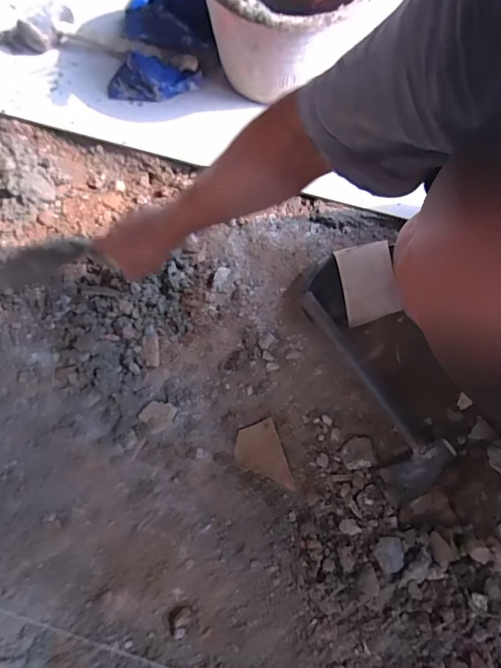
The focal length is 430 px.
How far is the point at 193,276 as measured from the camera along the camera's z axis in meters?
0.625

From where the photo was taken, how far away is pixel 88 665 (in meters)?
0.492

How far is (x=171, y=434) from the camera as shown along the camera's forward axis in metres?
0.567

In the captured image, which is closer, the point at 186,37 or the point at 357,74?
the point at 357,74

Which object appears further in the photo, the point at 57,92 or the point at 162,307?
the point at 57,92

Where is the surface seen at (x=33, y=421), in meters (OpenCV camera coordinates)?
(-0.262, 0.099, 0.572)

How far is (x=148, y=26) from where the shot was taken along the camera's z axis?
68.6cm

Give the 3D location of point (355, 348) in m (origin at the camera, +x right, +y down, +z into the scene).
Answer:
(0.154, 0.013, 0.594)

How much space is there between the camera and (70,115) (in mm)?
703

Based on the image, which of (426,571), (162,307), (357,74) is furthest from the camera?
(162,307)

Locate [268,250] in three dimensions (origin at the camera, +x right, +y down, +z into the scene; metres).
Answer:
(0.033, -0.134, 0.635)

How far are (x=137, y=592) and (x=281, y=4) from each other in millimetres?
887

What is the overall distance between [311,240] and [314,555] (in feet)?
1.361

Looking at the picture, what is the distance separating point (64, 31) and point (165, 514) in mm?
797

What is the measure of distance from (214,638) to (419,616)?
0.721ft

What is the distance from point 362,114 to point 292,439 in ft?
1.314

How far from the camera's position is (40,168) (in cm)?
69.9

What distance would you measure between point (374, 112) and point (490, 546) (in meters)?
0.479

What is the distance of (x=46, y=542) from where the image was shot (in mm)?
533

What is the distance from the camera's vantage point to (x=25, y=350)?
60.1cm

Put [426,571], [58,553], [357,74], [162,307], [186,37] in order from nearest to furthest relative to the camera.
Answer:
[357,74]
[426,571]
[58,553]
[162,307]
[186,37]

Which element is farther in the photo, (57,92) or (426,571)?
(57,92)

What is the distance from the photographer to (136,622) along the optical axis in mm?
503
